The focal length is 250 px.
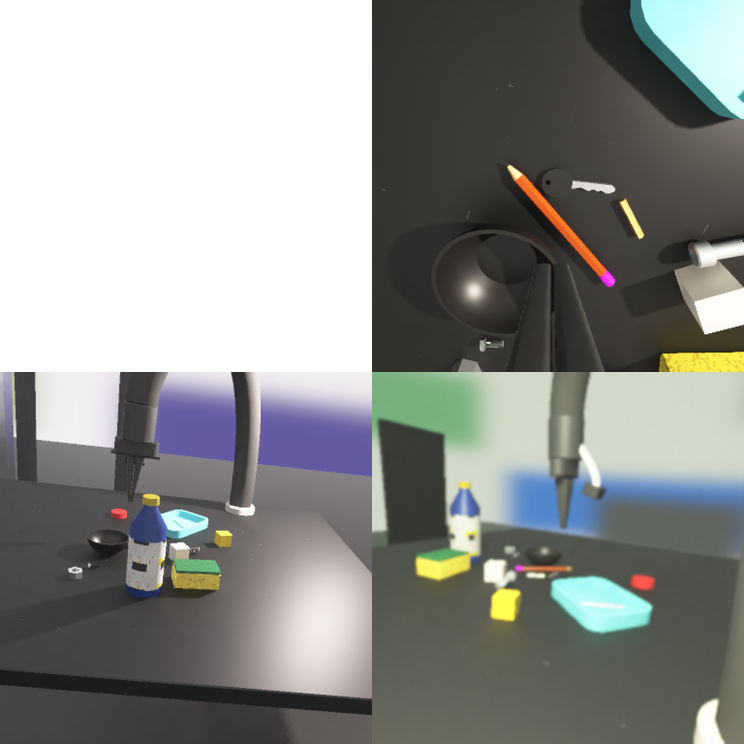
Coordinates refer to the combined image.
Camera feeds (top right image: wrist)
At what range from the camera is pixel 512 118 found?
166mm

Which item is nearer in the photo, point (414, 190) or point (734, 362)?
point (414, 190)

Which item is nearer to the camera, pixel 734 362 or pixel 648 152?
pixel 648 152

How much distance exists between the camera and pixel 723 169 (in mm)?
177

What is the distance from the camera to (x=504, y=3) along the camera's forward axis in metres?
0.144

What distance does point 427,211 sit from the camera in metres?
0.191

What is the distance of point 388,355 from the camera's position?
0.250 m

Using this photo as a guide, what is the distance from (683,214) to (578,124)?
0.343 ft

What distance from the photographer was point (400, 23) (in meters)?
0.147

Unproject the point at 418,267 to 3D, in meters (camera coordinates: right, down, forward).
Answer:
(-0.121, 0.071, 0.210)

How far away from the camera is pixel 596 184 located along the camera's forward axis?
0.179 meters

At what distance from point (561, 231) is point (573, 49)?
0.122m

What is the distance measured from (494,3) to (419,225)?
0.166 m

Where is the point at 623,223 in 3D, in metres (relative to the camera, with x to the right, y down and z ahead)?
(0.050, 0.029, 0.193)

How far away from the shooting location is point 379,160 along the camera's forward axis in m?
0.177

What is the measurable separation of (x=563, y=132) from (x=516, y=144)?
0.110 ft
